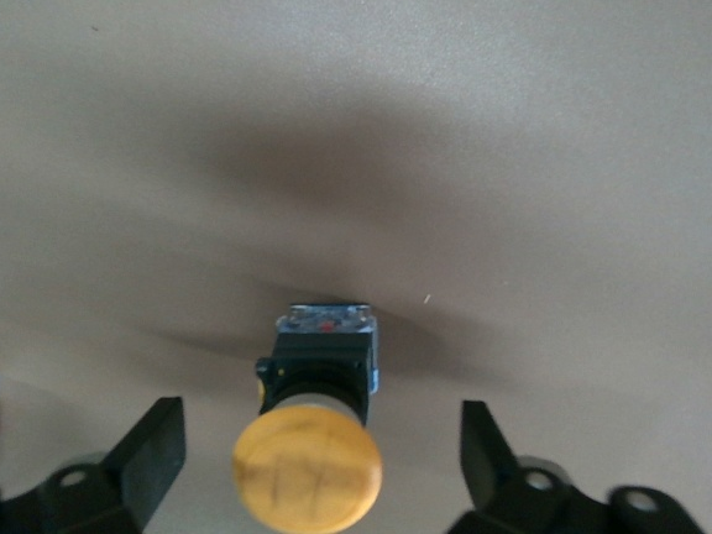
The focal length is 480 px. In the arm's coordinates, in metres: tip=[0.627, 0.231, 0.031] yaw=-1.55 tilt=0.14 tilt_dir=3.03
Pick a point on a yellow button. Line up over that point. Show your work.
Yellow button: pixel (308, 476)
Going straight down, the gripper lands at: (327, 413)
Error right in the picture ≈ -0.002 m
Error up in the picture ≈ 0.011 m, ignoring height (the point only appears below the landing spot because of the viewpoint)
Picture right, in the arm's axes = (cos(yaw), sin(yaw)) = (cos(-1.55), sin(-1.55)) = (0.021, -1.000)
Picture up, in the arm's axes = (-sin(yaw), cos(yaw)) = (1.000, 0.021)
Move = error right × picture right + error up × picture up = -0.002 × (0.021, -1.000) + 0.011 × (1.000, 0.021) = (0.011, 0.002) m
Target = tip + move = (0.627, 0.231) + (0.011, 0.002) = (0.638, 0.233) m
Distance to move = √(0.011² + 0.002²) = 0.011 m
Lined up before moving (within 0.02 m)? 0.011 < 0.02, so yes
